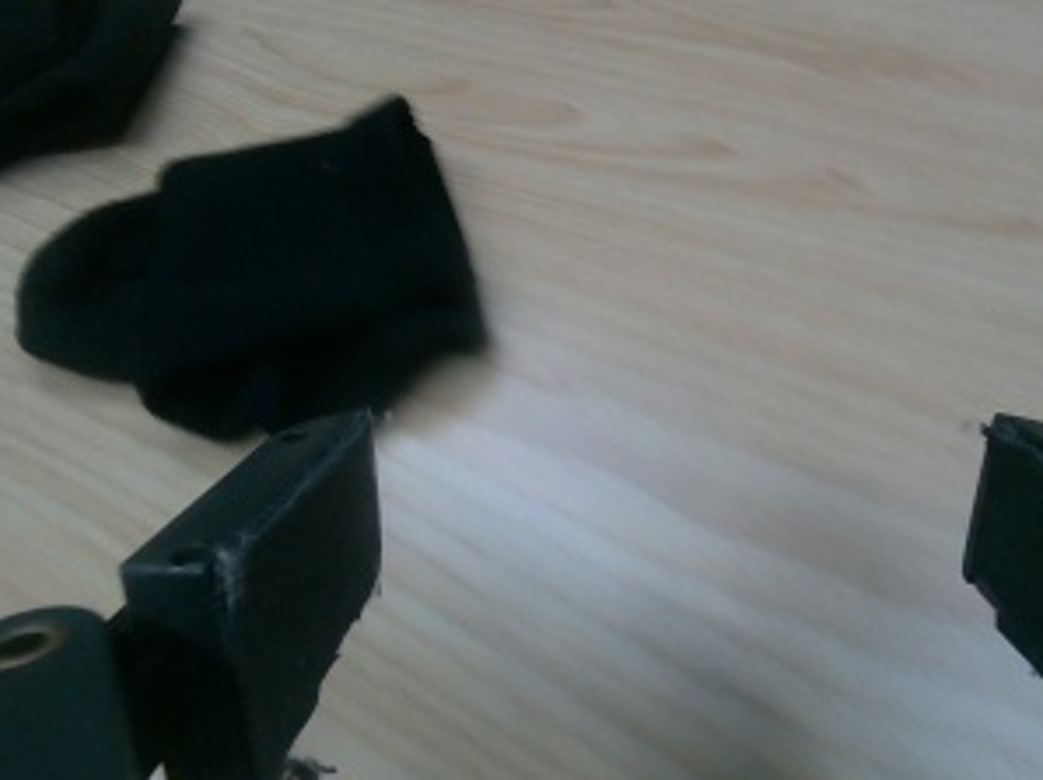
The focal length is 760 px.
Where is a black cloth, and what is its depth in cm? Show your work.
Location: (260, 288)
Opposite edges: (35, 356), (459, 233)
Apparent span = √((459 - 35)² + (356 - 233)²) = 441 px
True span ≈ 10.9 cm
Depth = focal length × true span / apparent span = 760 × 10.9 / 441 = 18.8 cm
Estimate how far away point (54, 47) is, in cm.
22.7
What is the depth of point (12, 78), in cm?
22.6
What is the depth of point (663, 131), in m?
0.228
